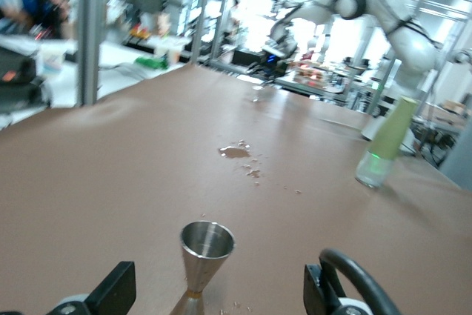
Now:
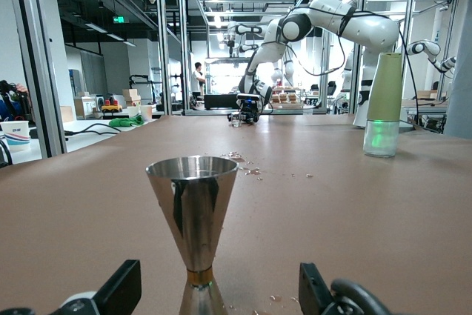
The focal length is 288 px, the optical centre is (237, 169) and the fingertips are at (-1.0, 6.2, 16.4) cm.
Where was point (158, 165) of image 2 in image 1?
[187, 228]
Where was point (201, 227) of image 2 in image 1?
[203, 275]
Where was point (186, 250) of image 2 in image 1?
[191, 282]
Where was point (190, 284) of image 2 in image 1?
[187, 295]
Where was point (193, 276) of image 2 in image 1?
[191, 293]
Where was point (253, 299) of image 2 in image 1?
[222, 301]
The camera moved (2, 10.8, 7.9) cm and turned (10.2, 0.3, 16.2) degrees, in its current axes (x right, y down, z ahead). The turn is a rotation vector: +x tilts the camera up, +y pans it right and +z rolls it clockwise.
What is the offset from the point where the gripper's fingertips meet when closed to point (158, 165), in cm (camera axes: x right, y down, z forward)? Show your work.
In image 1: (187, 228)
Lens distortion: small
With the camera's turn undone = (187, 228) rotated by (-10.2, -0.3, -16.2) degrees = (210, 296)
Shift in y = 296 - 165 = 131 px
Pixels from centre = 296 - 169 = 127 px
Depth = (focal length × move down - pixels from centre × move ahead) / shift = (288 × 10.8 - 127 × 7.9) / 131 = (3110.4 - 1003.3) / 131 = 2107.1 / 131 = 16.1 cm
Right of the camera = (x - centre x) × depth / focal length = (158 - 237) × 16.1 / 288 = -4.4 cm
Down from the camera = (y - centre y) × depth / focal length = (165 - 169) × 16.1 / 288 = -0.2 cm
From the fingertips = (right, down, depth) - fingertips = (-4.4, -0.2, 16.1) - (-1.0, 6.2, 16.4) = (-3.4, -6.4, -0.3) cm
Is that point where the fingertips would close? no
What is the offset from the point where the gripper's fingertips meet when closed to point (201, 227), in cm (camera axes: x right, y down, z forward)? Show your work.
In image 1: (203, 275)
Lens distortion: small
With the camera's turn undone = (203, 275) rotated by (-10.2, -0.3, -16.2) degrees = (240, 344)
Shift in y = 344 - 227 = 117 px
Pixels from centre = 344 - 169 = 175 px
Depth = (focal length × move down - pixels from centre × move ahead) / shift = (288 × 10.8 - 175 × 7.9) / 117 = (3110.4 - 1382.5) / 117 = 1727.9 / 117 = 14.8 cm
Right of the camera = (x - centre x) × depth / focal length = (201 - 237) × 14.8 / 288 = -1.9 cm
Down from the camera = (y - centre y) × depth / focal length = (227 - 169) × 14.8 / 288 = 3.0 cm
From the fingertips = (right, down, depth) - fingertips = (-1.9, 3.0, 14.8) - (-1.0, 6.2, 16.4) = (-0.9, -3.2, -1.6) cm
Is that point where the fingertips would close? no
